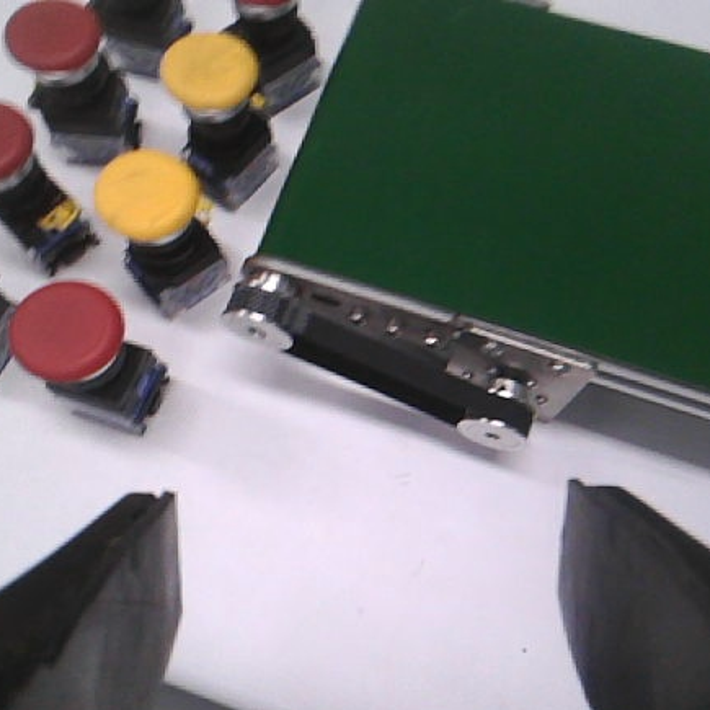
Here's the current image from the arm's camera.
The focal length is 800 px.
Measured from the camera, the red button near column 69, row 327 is 27 centimeters away.
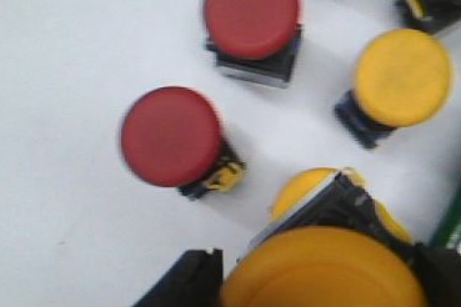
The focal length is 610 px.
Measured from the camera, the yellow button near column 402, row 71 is 23 centimeters away.
